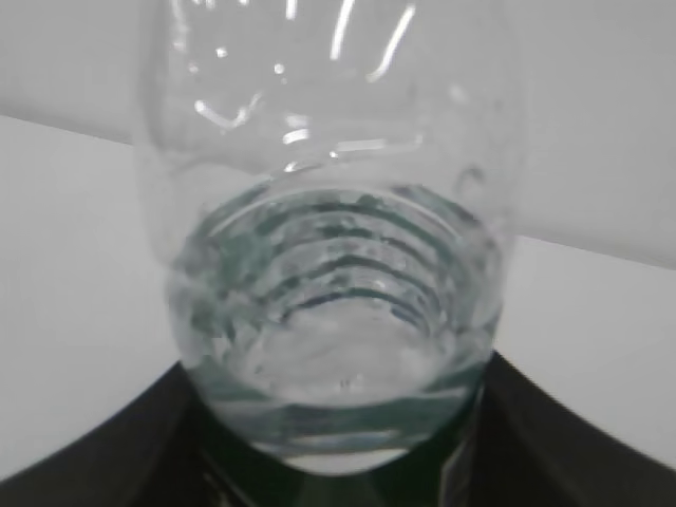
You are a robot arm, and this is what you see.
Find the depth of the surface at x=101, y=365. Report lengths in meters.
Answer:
Close to 0.273 m.
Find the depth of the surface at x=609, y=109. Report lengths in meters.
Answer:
Close to 0.331 m.
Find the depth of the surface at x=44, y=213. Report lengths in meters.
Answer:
Close to 0.393 m.
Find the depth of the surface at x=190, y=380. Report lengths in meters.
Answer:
Close to 0.093 m.
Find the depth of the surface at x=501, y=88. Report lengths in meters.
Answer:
Close to 0.325 m.
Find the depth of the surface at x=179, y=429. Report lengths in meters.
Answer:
Close to 0.078 m.
